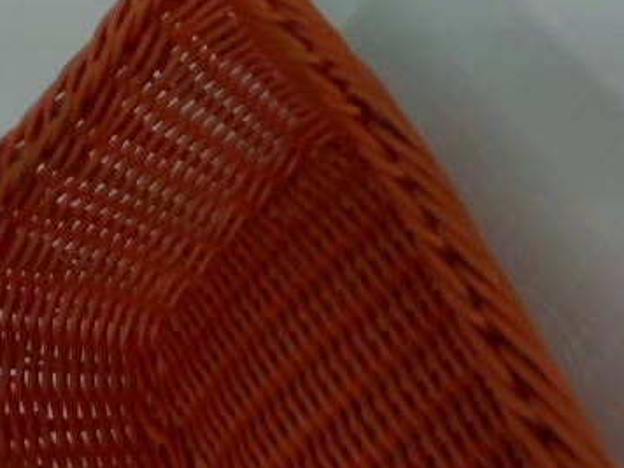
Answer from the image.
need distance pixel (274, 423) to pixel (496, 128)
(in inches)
5.1
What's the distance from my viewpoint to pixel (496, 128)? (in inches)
13.8
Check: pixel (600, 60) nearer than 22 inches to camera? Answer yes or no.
yes
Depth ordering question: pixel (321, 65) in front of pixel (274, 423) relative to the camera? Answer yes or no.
yes
